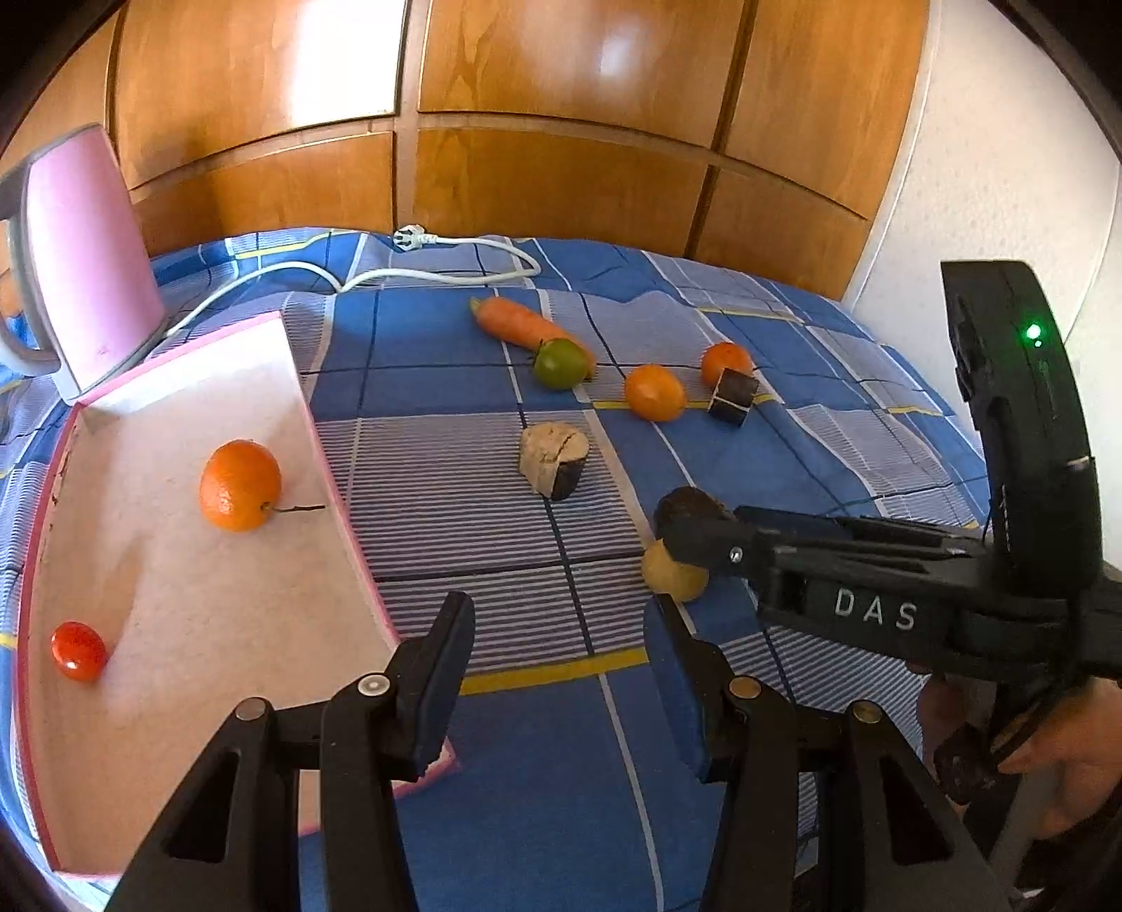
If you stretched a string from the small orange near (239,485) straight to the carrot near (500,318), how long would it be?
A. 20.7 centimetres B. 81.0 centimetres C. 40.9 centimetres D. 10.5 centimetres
A

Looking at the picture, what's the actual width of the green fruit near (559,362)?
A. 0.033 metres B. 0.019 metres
A

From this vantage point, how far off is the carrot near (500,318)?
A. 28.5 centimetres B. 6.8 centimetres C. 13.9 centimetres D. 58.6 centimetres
A

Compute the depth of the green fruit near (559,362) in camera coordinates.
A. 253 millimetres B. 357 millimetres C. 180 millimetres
A

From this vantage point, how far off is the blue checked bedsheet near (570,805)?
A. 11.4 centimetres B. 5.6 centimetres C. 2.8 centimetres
A

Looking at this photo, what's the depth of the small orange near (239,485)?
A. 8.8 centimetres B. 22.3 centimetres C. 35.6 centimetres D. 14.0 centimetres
D

